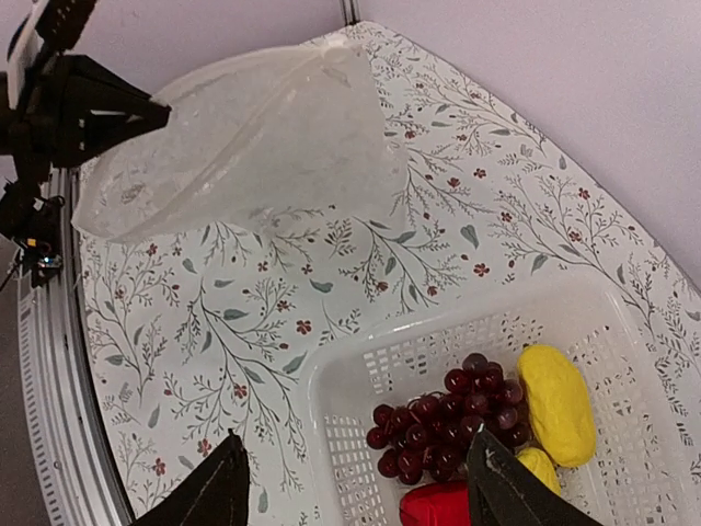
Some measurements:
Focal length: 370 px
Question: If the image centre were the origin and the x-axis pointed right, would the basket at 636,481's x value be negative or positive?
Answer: positive

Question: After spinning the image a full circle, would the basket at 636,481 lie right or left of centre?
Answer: right

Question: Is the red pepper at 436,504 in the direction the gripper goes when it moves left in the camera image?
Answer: no

